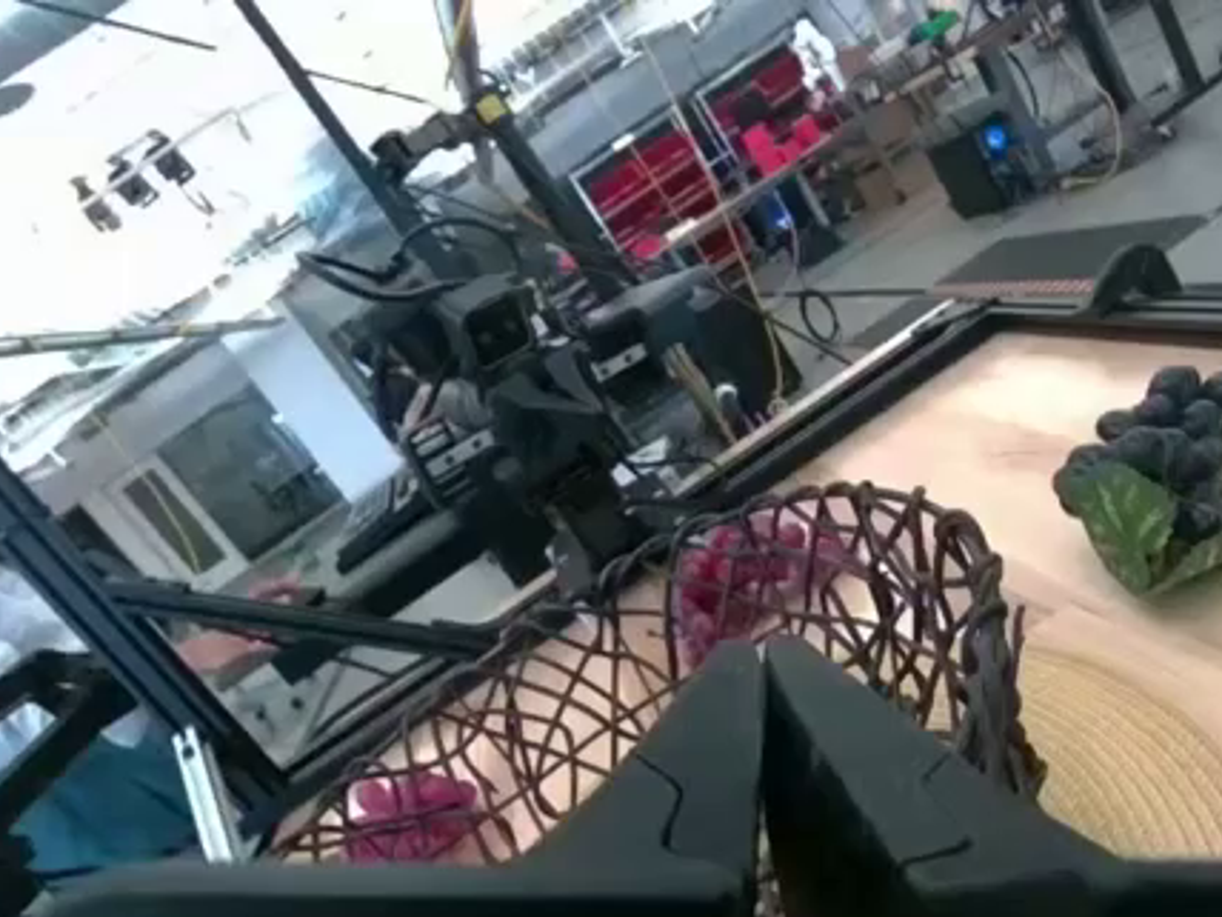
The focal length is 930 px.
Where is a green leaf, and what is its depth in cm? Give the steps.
Location: (1126, 504)
Edge pixels: (1104, 463), (1154, 563)
Apparent size = sqrt((1154 - 1104)^2 + (563 - 463)^2) = 112 px
Actual size ≈ 4.4 cm
Depth = focal length * actual size / apparent size = 930 * 4.4 / 112 = 36.5 cm
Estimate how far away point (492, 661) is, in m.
0.752
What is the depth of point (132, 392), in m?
3.869
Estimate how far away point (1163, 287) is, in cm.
66.3
